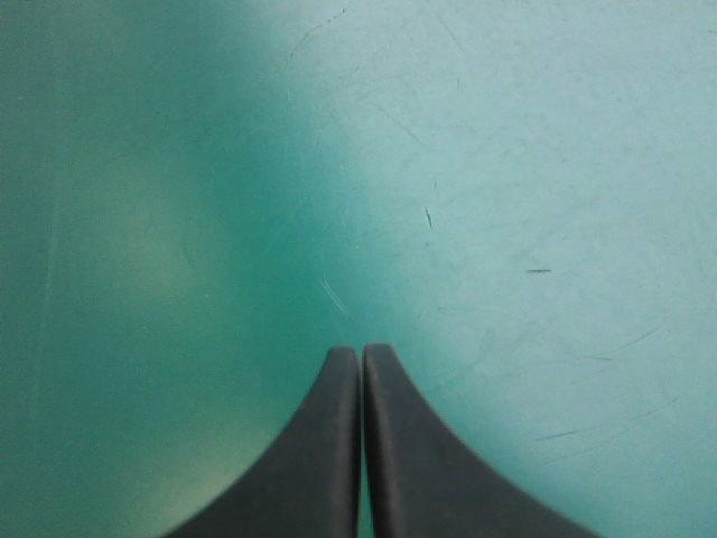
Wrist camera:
pixel (438, 225) camera distance (mm): 240
pixel (524, 44) distance from lens (mm): 261
farther from lens, pixel (83, 242) or pixel (614, 421): pixel (83, 242)
